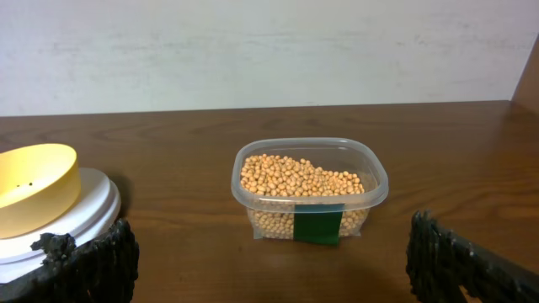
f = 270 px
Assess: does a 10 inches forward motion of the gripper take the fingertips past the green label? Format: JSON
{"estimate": true}
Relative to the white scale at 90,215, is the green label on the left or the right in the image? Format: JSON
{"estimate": "right"}
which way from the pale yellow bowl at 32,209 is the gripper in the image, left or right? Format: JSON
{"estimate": "right"}
